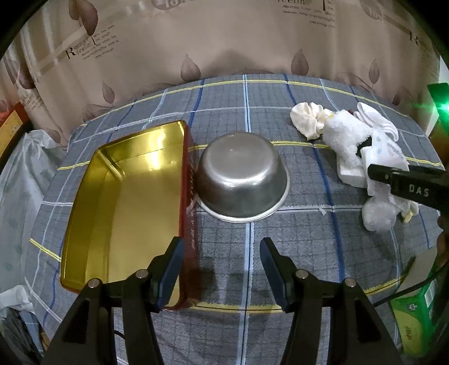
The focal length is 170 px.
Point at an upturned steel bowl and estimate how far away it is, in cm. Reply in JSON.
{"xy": [243, 182], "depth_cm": 17.3}
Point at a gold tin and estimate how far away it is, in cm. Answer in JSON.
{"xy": [126, 207], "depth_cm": 22.3}
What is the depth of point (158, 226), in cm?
20.2
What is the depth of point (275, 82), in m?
0.340
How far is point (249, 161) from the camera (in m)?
0.183
